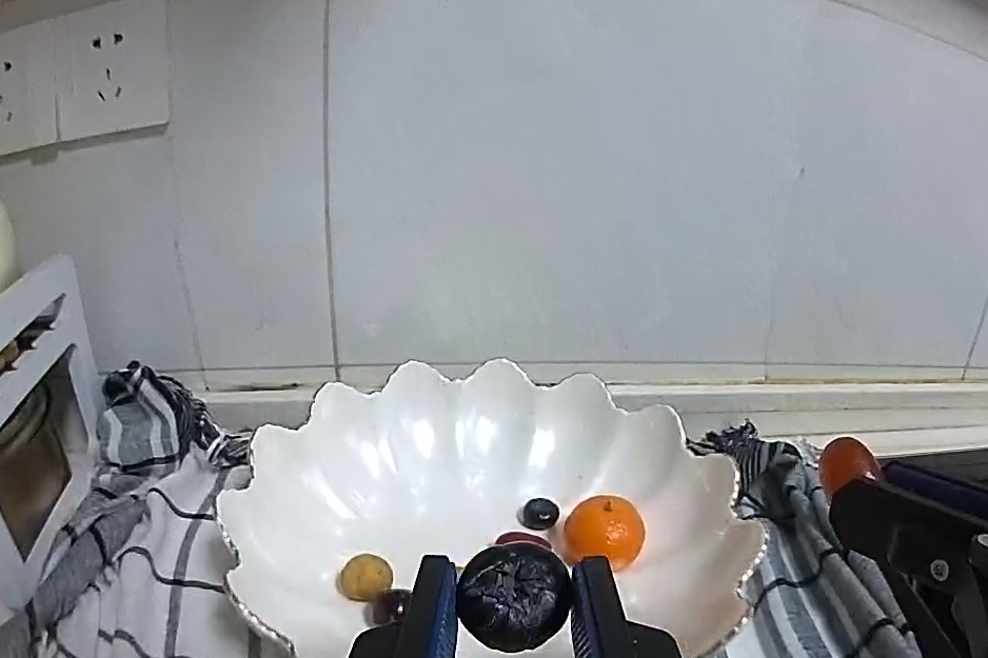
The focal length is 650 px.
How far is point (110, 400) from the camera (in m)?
0.409
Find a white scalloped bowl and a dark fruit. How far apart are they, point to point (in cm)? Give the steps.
White scalloped bowl: at (406, 471), depth ≈ 41.7 cm
Dark fruit: at (511, 594), depth ≈ 11.6 cm
Gap across the image ≈ 6.9 cm
Depth gap = 41.7 - 11.6 = 30.1 cm
Straight-line distance = √(gap across the image² + depth gap²) = √(6.9² + 30.1²) = 30.9 cm
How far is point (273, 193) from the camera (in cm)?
38.8
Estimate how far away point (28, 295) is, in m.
0.303
